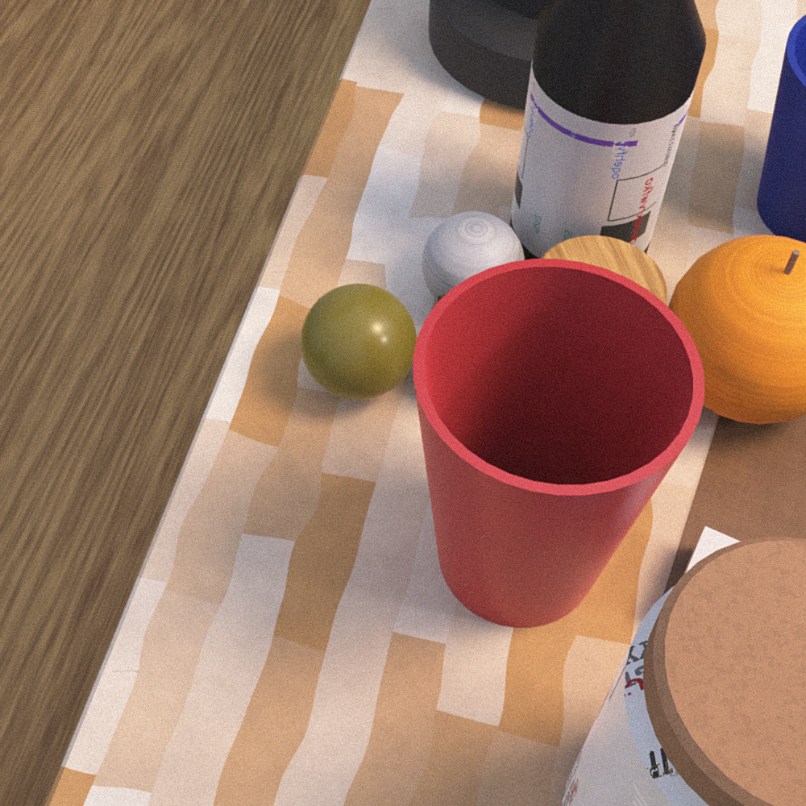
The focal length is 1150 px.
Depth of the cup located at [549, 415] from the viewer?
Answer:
37.8 centimeters
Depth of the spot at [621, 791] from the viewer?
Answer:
26.8 centimeters
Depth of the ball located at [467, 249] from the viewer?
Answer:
42.8 centimeters
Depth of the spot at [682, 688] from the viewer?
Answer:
23.5 centimeters
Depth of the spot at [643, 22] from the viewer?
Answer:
36.7 centimeters
